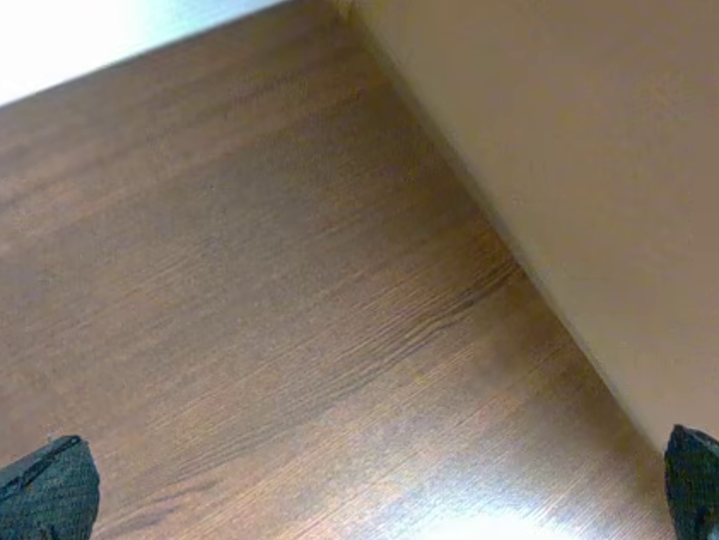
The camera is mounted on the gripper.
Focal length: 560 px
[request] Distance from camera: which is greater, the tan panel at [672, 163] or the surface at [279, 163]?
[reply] The surface at [279, 163]
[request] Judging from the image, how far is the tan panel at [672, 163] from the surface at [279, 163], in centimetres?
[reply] 36.8 centimetres
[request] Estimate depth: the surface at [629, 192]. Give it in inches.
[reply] 18.5 inches
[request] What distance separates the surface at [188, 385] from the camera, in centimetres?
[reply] 49.9 centimetres
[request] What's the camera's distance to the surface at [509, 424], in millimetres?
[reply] 551 millimetres
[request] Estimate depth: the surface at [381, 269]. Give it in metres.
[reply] 0.575 metres
